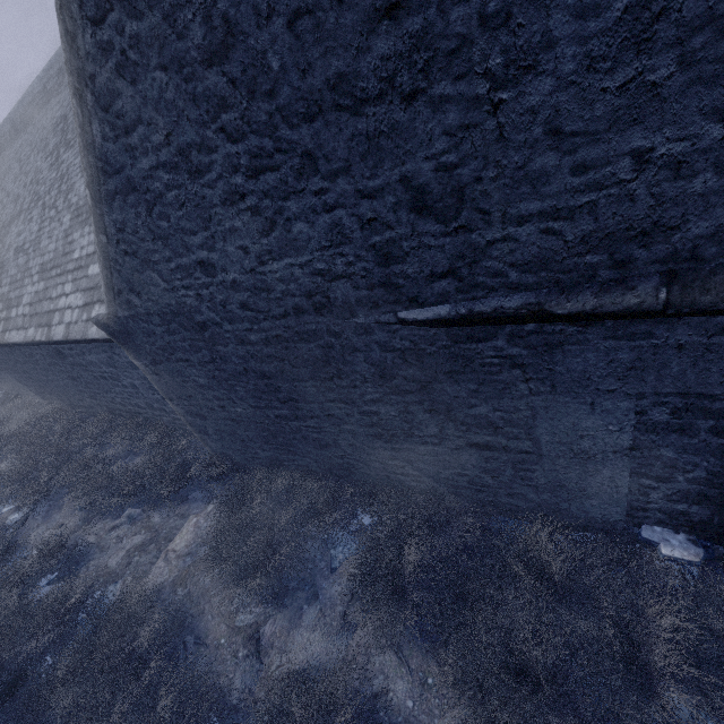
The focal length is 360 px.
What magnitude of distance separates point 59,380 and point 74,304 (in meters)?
4.30

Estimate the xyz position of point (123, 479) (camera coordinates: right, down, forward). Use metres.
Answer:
(-4.64, 2.28, 7.05)

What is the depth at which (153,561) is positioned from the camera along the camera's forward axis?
552 centimetres

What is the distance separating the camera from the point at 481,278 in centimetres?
252

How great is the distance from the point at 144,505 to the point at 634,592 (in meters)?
7.15

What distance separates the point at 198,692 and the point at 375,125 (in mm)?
5176

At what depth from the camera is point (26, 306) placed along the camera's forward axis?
28.8 ft

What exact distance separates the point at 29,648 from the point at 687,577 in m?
7.55

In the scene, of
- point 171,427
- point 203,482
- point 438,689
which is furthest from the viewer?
point 171,427

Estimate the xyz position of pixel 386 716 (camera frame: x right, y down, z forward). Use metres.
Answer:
(0.21, 3.07, 3.14)

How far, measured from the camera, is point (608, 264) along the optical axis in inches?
84.9

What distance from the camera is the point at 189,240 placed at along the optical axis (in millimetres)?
3396

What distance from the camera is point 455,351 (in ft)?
9.84

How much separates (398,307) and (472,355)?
0.72 metres

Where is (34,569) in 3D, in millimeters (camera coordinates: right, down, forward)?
(-5478, 3472, 6055)

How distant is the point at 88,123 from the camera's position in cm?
302

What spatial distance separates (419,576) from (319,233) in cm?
363

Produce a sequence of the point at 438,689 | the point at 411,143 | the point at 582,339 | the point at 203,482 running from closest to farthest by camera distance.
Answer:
the point at 411,143, the point at 582,339, the point at 438,689, the point at 203,482

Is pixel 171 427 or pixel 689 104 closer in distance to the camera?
pixel 689 104

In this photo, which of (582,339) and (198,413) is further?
(198,413)

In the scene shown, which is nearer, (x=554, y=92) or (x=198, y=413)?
(x=554, y=92)

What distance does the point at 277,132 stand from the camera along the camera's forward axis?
244 cm

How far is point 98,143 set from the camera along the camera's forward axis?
3104mm
